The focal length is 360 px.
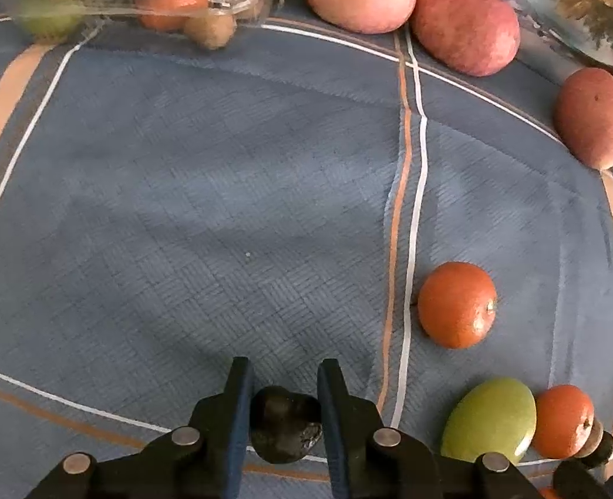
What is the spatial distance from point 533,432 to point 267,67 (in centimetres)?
22.0

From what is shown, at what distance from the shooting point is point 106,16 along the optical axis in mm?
151

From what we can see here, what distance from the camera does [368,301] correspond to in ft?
0.49

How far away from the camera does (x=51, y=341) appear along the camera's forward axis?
0.376 ft

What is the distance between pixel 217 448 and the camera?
0.229ft

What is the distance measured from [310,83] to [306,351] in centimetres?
13.4

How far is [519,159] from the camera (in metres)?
0.20

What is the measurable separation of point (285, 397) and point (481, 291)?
0.09 meters

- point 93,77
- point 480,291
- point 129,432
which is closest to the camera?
point 129,432

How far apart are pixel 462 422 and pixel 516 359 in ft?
0.19

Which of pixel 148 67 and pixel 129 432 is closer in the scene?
pixel 129 432

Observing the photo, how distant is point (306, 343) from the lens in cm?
13.8

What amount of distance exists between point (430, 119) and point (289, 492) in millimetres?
197

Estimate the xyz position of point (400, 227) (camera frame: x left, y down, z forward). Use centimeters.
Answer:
(-4.3, -1.0, 16.2)

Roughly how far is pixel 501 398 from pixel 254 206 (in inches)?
5.16

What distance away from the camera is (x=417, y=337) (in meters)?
0.15

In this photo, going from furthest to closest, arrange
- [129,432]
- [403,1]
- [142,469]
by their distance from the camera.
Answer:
[403,1] > [129,432] > [142,469]

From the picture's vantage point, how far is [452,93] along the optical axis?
8.00 inches

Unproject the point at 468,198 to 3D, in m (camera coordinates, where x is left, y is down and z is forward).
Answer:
(-0.086, -0.028, 0.177)

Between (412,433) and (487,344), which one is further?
(487,344)

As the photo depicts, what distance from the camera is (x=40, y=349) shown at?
112 mm

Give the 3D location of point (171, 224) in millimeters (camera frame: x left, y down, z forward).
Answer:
(55, -11, 140)

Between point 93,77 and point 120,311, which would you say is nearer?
point 120,311
